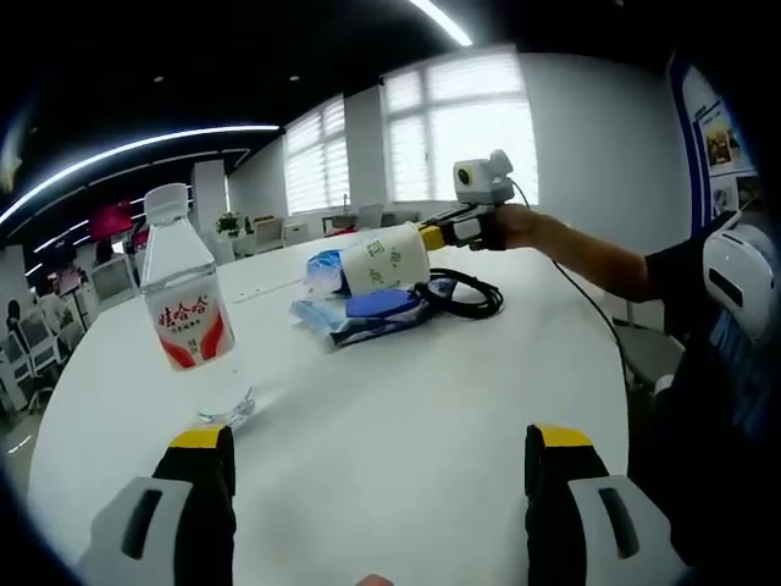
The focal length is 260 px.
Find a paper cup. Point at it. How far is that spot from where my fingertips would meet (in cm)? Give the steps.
Where the fingertips would meet: pixel (381, 408), depth: about 12.4 cm
Paper cup: pixel (392, 259), depth: about 25.3 cm
Forward = object depth - fingertip depth = 25.3 - 12.4 = 12.9 cm
Right of the fingertips: about 0.8 cm
Down from the fingertips: about -9.9 cm
Distance = sqrt(forward^2 + right^2 + down^2) = sqrt(12.9^2 + 0.8^2 + (-9.9)^2) = 16.3 cm
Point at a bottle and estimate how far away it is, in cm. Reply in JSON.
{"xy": [179, 283], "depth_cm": 11.2}
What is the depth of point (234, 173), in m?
5.19
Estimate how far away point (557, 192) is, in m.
1.66
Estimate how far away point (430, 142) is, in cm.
226.6
